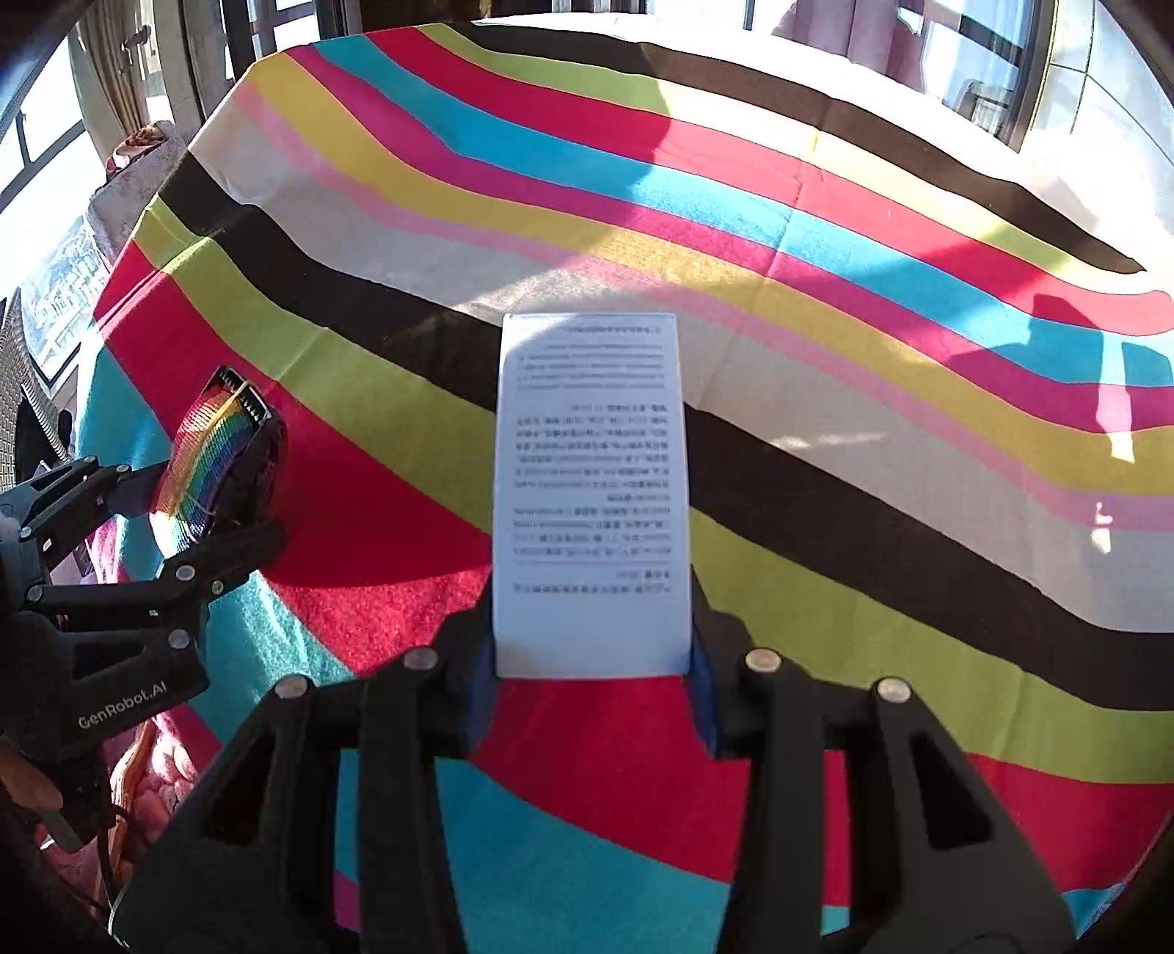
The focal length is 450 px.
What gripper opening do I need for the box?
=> 4.2 cm
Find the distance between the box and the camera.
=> 9.6 cm
